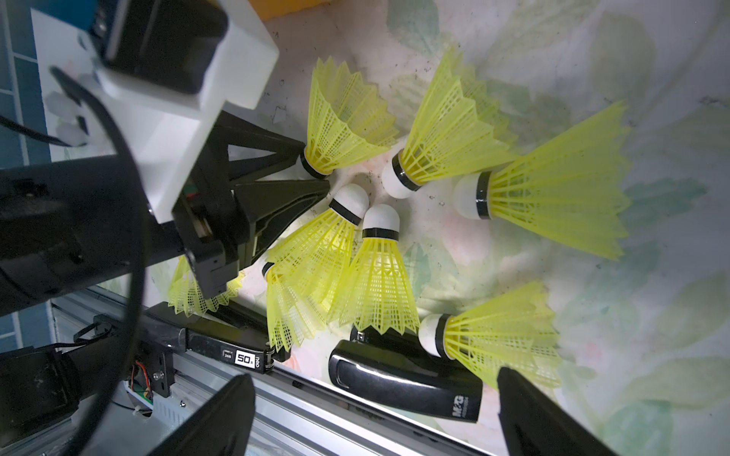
State the distance between the gripper fingertips and the neon yellow-green plastic shuttlecock at column 186, row 298. Answer in centimetres. Roughly is fine. Tell me briefly.
=> My estimate: 23 cm.
